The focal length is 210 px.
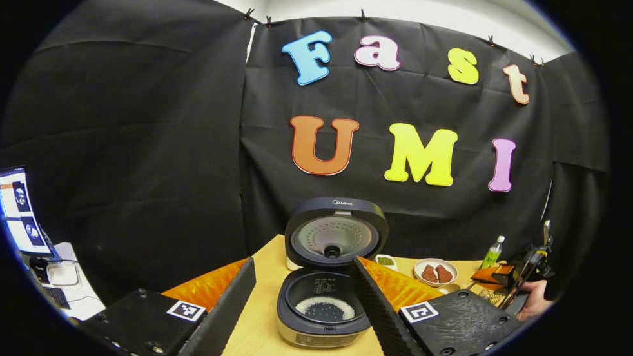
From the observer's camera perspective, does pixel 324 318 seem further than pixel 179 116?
No

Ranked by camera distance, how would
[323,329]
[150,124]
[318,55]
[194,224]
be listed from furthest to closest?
[318,55] > [194,224] > [150,124] > [323,329]

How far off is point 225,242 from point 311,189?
1.798 feet

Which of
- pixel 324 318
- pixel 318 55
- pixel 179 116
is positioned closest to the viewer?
pixel 324 318

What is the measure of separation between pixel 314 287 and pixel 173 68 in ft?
3.309

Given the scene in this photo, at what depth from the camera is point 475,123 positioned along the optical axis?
74.8cm

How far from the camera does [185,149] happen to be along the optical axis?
0.720 metres

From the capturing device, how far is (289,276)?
455mm

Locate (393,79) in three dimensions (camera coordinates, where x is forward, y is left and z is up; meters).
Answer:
(0.822, -0.368, 0.525)

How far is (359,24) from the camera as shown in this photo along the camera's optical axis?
80.3cm

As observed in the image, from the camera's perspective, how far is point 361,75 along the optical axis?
859 mm

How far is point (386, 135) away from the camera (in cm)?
87.5

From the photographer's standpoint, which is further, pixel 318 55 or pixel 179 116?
pixel 318 55

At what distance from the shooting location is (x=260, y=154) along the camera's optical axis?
0.978 m

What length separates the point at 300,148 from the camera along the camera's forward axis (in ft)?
3.151

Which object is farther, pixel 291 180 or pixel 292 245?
pixel 291 180

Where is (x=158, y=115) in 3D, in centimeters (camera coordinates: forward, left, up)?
(57.5, 60.0, 26.8)

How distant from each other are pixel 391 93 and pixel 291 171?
64.1 cm

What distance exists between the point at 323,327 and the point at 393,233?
68.9 cm

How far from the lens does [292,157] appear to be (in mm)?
971

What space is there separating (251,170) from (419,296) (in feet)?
3.326

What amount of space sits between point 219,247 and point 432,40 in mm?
1669

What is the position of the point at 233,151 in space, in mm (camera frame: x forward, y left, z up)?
(935, 406, 147)
